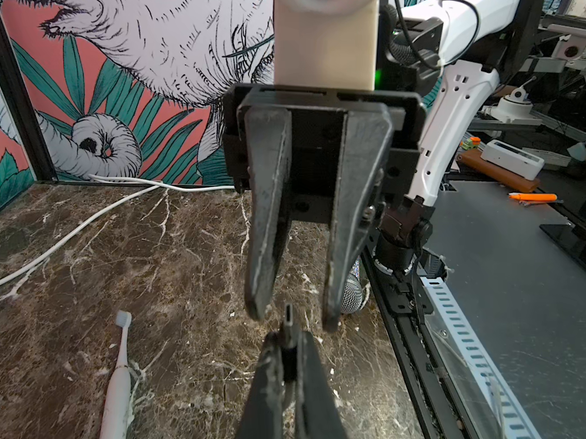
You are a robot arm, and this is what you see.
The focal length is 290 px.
Question: What forward distance along the approach axis separates the fingertips from the toothbrush in centimeters? Roughly is fine. Digits only.
Answer: 11

Question: In the photo, does the toothbrush appear to the left of the hand?
Answer: Yep

Question: How big a vertical shift, in the gripper's own frame, aims the gripper at the toothbrush in centimeters? Roughly is fine.
Answer: down by 26

